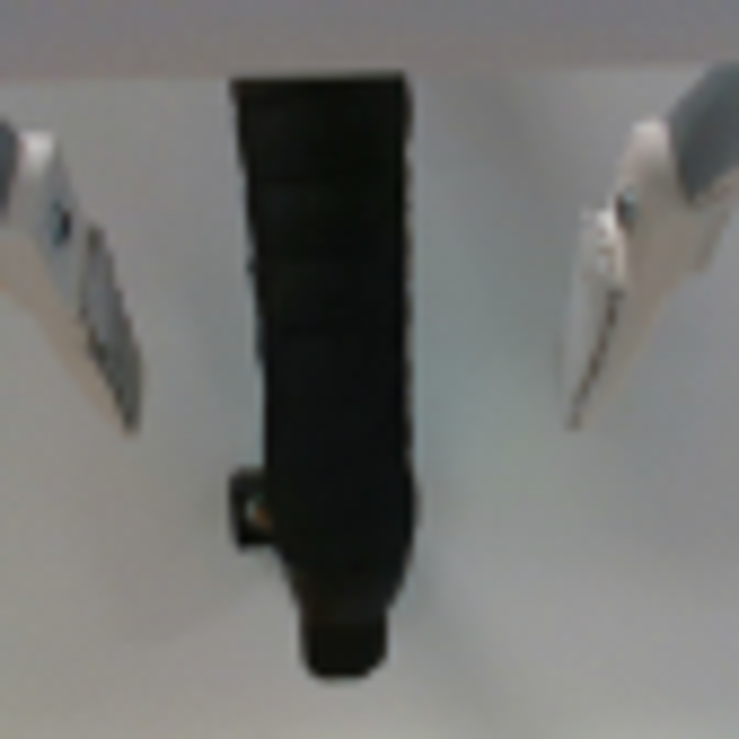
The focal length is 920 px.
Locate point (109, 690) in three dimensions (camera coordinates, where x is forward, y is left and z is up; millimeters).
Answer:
(266, 76, -91)

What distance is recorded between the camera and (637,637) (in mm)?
273

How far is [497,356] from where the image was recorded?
0.245 metres

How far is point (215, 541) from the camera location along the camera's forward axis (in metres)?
0.254

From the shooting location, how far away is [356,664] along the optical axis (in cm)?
19.0

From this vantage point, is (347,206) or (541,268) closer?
(347,206)

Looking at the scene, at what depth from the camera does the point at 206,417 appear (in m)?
0.244

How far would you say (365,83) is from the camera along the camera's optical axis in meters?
0.145

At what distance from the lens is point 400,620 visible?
26.6 centimetres

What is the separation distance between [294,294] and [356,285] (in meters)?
0.010

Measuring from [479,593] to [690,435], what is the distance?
0.242ft

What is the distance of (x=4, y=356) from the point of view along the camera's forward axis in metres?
0.236

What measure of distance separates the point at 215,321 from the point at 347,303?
88 mm

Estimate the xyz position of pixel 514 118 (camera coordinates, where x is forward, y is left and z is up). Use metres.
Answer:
(0.227, -0.033, 0.062)

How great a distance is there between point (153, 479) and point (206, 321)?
0.046m

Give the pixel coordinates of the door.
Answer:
(444, 180)
